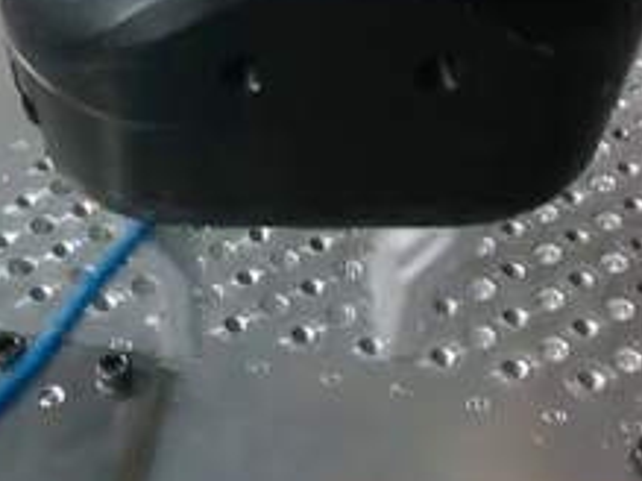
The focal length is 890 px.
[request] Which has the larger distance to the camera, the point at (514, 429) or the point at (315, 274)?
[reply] the point at (315, 274)
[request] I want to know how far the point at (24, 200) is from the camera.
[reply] about 0.295 meters
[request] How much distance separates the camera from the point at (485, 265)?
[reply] about 0.288 meters
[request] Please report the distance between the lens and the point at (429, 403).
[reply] about 0.245 meters
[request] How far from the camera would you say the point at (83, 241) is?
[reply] about 0.280 meters
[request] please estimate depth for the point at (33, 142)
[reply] about 0.318 meters
